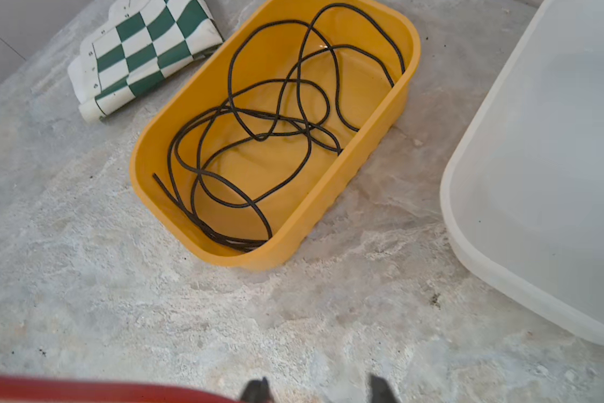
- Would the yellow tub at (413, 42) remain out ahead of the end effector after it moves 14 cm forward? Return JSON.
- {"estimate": true}
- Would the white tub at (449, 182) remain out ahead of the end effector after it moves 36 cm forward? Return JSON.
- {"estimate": false}
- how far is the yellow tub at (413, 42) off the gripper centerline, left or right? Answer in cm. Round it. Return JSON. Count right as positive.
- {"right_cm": 8}
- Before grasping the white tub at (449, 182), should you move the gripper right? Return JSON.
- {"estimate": true}
